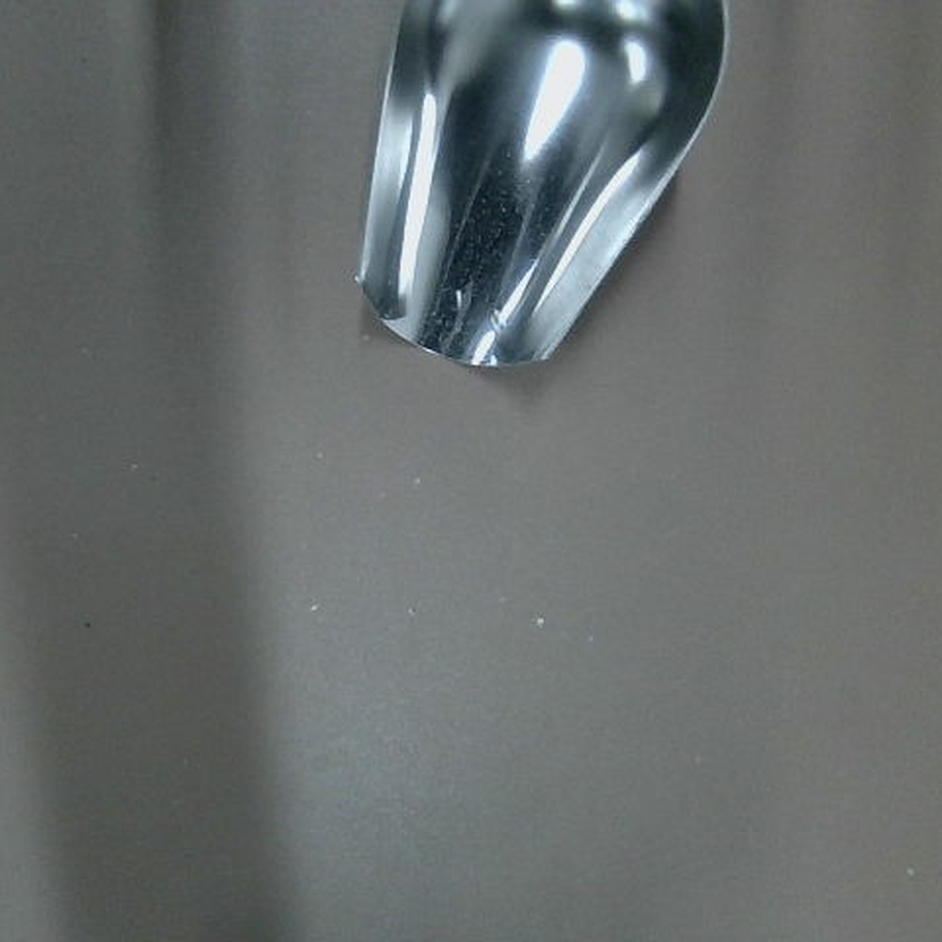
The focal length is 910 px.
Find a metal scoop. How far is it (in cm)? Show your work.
Pixel: (538, 122)
Opposite edges: (376, 149), (660, 192)
Apparent size = sqrt((660 - 376)**2 + (192 - 149)**2) = 287 px
True size ~ 9.2 cm
Depth = focal length * true size / apparent size = 910 * 9.2 / 287 = 29.2 cm
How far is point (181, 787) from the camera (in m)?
0.341
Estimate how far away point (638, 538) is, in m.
0.326
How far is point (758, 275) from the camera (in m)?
0.312
